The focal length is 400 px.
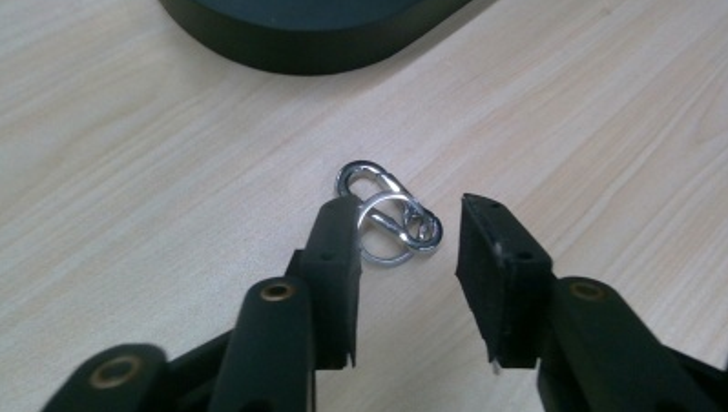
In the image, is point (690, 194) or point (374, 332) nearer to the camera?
point (374, 332)

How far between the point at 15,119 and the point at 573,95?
0.24 metres

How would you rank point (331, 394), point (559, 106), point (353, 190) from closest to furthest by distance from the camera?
point (331, 394) < point (353, 190) < point (559, 106)

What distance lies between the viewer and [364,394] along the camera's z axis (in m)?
0.14

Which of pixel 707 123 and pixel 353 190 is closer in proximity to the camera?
pixel 353 190

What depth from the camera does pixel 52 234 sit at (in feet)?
0.49

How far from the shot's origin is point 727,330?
163mm

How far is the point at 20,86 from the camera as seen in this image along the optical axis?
0.531ft

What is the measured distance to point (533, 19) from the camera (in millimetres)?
201

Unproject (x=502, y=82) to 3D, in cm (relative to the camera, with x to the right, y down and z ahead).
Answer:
(6.7, -5.9, 18.8)

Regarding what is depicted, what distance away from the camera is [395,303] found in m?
0.15

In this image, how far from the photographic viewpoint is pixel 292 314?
0.07 metres

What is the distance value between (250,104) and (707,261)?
21.3cm

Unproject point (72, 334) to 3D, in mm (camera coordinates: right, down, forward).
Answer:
(-102, 45, 140)

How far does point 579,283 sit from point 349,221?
1.92 inches

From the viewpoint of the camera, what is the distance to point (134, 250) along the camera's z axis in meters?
0.15

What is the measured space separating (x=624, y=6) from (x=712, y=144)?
8.7 centimetres

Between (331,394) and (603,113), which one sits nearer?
(331,394)

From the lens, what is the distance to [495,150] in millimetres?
177

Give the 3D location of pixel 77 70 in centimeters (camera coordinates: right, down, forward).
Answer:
(-12.0, -5.7, 16.6)

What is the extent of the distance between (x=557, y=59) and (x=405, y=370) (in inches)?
6.50

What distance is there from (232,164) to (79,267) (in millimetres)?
66

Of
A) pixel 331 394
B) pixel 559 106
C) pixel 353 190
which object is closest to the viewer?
pixel 331 394
